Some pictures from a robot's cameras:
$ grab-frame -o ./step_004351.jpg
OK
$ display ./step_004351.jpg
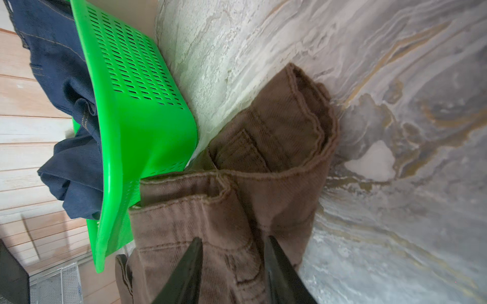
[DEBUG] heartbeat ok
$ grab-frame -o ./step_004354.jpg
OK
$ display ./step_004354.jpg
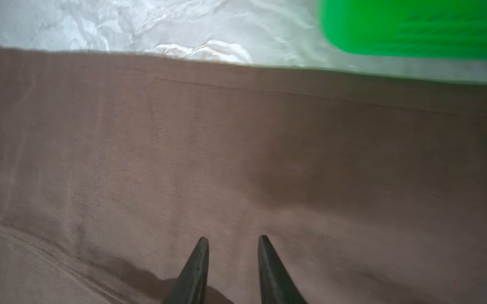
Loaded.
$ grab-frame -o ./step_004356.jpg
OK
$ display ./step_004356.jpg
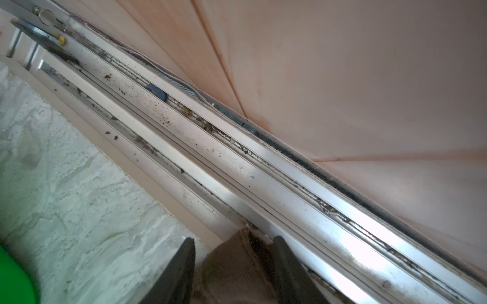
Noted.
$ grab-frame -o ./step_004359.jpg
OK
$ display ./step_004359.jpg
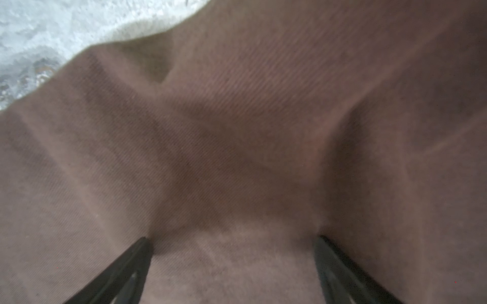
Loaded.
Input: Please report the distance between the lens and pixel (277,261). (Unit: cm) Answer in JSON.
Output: {"result_cm": 9.9}
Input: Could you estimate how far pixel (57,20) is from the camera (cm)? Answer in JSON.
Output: {"result_cm": 9.9}
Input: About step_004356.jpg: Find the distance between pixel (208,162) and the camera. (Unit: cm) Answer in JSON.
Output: {"result_cm": 16.0}
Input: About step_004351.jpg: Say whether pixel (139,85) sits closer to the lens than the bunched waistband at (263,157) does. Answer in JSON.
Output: {"result": false}
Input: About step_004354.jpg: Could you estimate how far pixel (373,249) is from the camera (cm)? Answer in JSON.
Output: {"result_cm": 12.5}
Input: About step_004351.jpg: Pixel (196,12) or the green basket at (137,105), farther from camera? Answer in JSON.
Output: {"result": "pixel (196,12)"}
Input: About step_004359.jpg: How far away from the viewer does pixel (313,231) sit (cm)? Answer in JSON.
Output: {"result_cm": 9.4}
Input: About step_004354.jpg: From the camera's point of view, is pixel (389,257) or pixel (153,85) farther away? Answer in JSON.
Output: {"result": "pixel (153,85)"}
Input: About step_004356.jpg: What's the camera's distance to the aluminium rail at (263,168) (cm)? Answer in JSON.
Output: {"result_cm": 15.5}
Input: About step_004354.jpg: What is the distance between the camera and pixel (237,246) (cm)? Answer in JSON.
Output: {"result_cm": 14.9}
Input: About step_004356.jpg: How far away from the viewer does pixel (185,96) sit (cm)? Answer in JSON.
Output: {"result_cm": 17.2}
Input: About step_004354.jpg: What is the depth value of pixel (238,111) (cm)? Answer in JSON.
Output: {"result_cm": 15.3}
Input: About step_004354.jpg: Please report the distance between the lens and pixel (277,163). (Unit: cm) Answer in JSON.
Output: {"result_cm": 14.3}
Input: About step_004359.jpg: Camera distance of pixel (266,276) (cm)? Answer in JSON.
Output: {"result_cm": 10.2}
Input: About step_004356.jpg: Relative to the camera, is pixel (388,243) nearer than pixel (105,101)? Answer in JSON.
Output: {"result": true}
